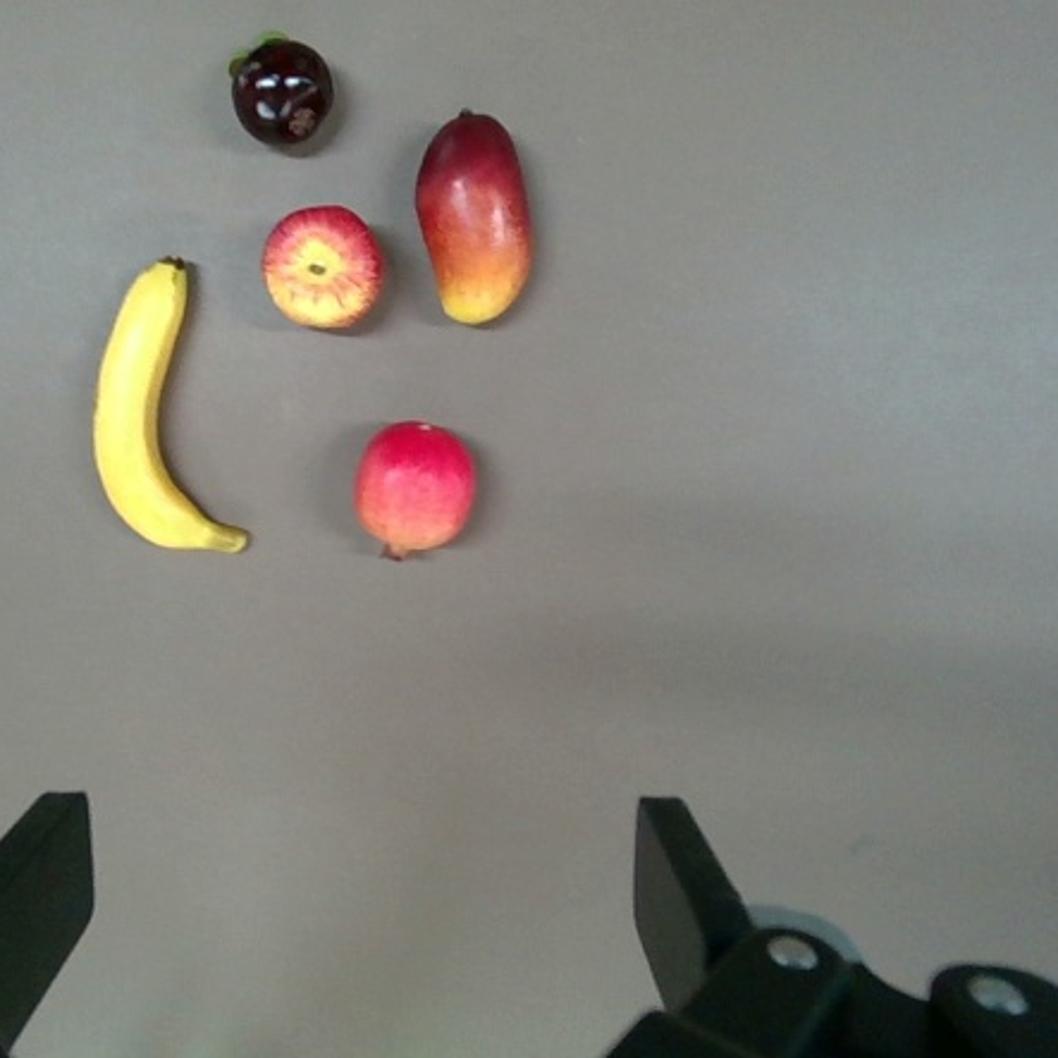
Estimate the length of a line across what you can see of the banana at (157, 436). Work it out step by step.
Real span ≈ 16.4 cm
Opposite edges: (125, 297), (183, 548)
Apparent span = √((183 − 125)² + (548 − 297)²) = 258 px
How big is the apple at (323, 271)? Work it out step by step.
Real span ≈ 7.1 cm
Opposite edges: (323, 206), (323, 328)
Apparent span = 328 − 206 = 122 px
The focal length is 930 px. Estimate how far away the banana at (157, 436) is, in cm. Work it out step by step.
Depth = focal length × real span / apparent span = 930 × 16.4 / 258 = 59.1 cm
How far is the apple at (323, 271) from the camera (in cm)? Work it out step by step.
Depth = focal length × real span / apparent span = 930 × 7.1 / 122 = 54.1 cm
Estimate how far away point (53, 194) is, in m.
0.602
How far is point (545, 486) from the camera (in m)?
0.617
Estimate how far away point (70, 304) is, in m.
0.611
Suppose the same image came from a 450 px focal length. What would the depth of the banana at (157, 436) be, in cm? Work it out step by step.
Depth = focal length × real span / apparent span = 450 × 16.4 / 258 = 28.6 cm
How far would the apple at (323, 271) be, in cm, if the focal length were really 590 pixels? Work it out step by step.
Depth = focal length × real span / apparent span = 590 × 7.1 / 122 = 34.3 cm
